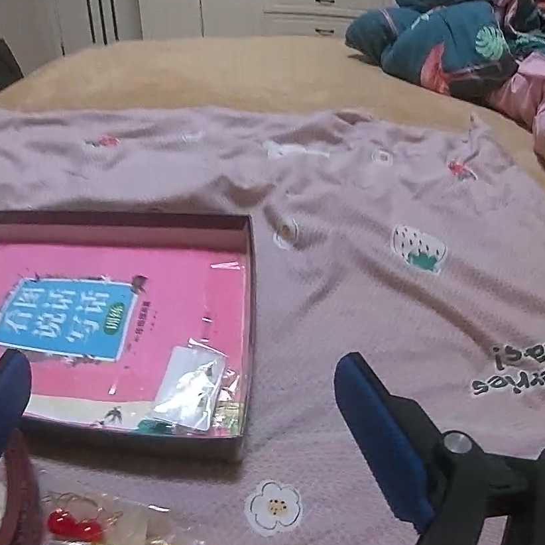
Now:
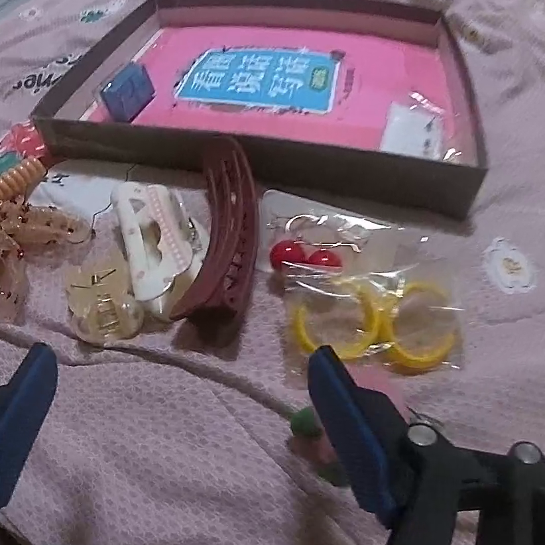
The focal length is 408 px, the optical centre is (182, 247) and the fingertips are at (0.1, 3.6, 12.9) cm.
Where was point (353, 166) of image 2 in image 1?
[117, 442]
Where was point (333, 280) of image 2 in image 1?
out of view
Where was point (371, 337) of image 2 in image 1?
out of view
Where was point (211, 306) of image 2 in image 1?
out of view
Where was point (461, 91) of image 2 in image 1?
[248, 327]
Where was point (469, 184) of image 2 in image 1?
[227, 447]
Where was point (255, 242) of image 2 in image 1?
[32, 517]
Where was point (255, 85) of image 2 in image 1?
[56, 329]
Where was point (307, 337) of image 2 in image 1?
out of view
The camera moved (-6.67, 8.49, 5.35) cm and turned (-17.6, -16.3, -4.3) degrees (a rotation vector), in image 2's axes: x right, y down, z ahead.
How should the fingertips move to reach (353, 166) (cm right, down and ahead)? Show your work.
Same point in image 1: (117, 442)
Lens distortion: too large to triangulate
Estimated depth ≈ 19.8 cm
Right of the camera ≈ 8.9 cm
Down from the camera ≈ -4.3 cm
From the fingertips = (right, down, depth) - fingertips = (8.9, -4.3, 19.8) - (0.1, 3.6, 12.9) = (8.8, -7.9, 6.9) cm
Between the fingers? no
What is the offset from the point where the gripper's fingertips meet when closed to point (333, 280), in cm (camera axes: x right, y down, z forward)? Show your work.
Same point in image 1: out of view, so can't triangulate
Estimated depth ≈ 16.5 cm
Right of the camera ≈ 6.4 cm
Down from the camera ≈ 1.4 cm
From the fingertips = (right, down, depth) - fingertips = (6.4, 1.4, 16.5) - (0.1, 3.6, 12.9) = (6.3, -2.2, 3.6) cm
Between the fingers? no
